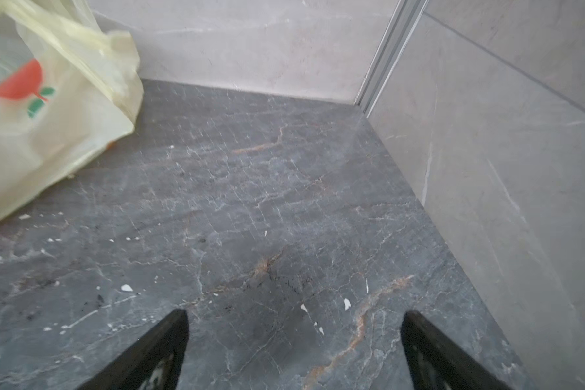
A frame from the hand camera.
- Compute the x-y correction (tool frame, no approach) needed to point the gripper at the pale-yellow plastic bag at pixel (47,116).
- 7.8 inches left / 2.4 inches up
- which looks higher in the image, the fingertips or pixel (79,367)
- the fingertips
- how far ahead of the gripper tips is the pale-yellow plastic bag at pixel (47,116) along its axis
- 4.9 inches
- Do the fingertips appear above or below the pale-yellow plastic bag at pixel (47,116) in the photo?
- below
